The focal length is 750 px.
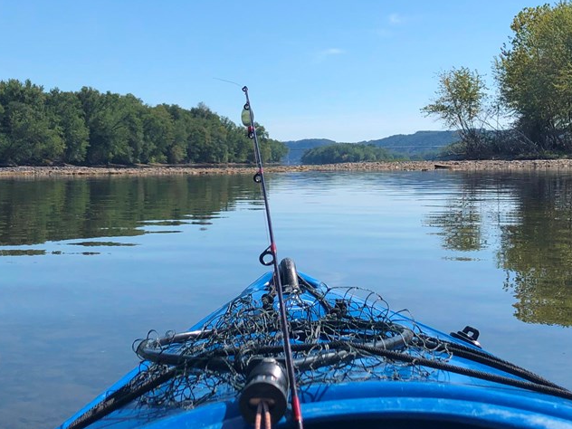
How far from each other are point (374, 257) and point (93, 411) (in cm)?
857

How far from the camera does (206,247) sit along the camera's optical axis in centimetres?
1289

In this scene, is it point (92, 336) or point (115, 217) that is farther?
point (115, 217)

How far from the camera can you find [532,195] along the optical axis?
24.3 m

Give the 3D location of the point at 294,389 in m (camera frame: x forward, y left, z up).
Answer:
(2.07, -0.02, -0.48)

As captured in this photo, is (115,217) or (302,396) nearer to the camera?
(302,396)

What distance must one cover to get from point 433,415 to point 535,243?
35.1 ft

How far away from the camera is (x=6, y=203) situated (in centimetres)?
2615

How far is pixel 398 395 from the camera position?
7.16 feet

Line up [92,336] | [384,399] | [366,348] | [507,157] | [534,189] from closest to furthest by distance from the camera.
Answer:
[384,399], [366,348], [92,336], [534,189], [507,157]

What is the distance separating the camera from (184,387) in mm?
2669

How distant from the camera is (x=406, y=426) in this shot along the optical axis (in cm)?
209

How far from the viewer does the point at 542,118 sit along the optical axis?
59.9 m

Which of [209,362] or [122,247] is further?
[122,247]

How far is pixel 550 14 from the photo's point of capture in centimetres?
5893

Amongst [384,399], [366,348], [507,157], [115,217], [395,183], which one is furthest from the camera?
[507,157]

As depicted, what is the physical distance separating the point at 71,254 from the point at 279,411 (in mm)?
10572

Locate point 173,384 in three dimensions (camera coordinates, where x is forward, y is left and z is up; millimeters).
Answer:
(2741, 406, -617)

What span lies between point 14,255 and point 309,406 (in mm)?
10699

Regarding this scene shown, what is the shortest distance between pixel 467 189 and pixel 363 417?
29.0 m

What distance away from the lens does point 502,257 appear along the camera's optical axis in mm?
10707

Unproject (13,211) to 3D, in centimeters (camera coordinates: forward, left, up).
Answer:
(2217, 779, 7)

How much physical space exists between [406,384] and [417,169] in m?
65.7
